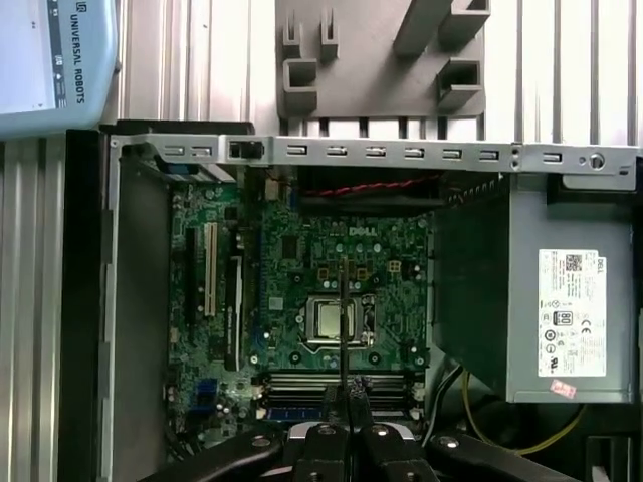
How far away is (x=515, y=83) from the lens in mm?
401

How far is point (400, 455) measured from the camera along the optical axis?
0.315 feet

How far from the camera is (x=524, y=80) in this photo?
0.40 meters

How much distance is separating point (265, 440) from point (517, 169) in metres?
0.20

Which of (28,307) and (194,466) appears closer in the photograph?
(194,466)

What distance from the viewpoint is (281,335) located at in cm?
37.8

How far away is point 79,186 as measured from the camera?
219 mm

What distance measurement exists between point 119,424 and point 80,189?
147 mm

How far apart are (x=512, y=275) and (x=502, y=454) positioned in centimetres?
16.4

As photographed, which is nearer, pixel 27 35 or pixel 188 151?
pixel 188 151

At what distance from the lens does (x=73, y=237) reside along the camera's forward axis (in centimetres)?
21.9

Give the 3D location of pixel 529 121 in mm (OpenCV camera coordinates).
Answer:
(213, -128, 401)

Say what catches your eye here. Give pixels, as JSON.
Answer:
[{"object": "ram", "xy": [344, 302]}, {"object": "processor socket", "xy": [332, 318]}]

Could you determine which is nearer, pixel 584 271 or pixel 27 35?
pixel 584 271

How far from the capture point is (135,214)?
0.31m

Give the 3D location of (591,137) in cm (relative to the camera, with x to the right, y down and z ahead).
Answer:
(27.7, -11.2, 40.2)

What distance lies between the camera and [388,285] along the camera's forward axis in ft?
1.25

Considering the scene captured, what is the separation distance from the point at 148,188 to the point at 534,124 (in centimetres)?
37.5
